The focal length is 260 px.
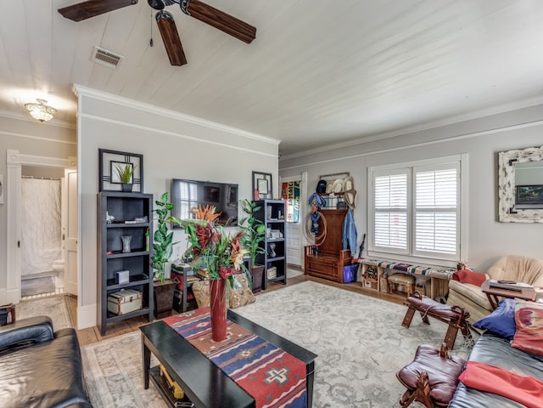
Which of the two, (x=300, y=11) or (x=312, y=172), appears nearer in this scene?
(x=300, y=11)

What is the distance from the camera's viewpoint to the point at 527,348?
5.81 feet

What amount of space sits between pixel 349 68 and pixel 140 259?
11.6ft

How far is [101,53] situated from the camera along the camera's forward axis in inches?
95.7

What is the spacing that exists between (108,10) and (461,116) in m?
4.60

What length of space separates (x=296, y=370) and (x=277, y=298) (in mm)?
2690

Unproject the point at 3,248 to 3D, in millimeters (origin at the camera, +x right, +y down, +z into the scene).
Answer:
(-3960, 659, 3828)

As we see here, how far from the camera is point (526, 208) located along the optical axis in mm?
3443

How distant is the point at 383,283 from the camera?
15.4ft

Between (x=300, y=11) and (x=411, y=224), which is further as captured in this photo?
(x=411, y=224)

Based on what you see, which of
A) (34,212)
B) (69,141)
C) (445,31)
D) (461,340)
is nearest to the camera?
(445,31)

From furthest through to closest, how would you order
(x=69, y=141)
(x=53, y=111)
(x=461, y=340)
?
1. (x=69, y=141)
2. (x=53, y=111)
3. (x=461, y=340)

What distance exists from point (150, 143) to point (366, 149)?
3.99 metres

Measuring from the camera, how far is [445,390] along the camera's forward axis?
4.92 ft

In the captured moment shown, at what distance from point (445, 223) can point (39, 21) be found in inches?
211

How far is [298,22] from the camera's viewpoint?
198 cm

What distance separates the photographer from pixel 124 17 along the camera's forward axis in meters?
1.94

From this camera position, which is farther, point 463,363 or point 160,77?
point 160,77

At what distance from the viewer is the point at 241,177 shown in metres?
4.86

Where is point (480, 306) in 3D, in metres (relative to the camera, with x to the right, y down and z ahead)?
(2.41, 1.18, 2.98)

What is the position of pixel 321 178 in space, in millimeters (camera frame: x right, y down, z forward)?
(1180, -605, 6047)

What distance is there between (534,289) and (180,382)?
346 centimetres

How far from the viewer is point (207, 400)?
4.26 feet
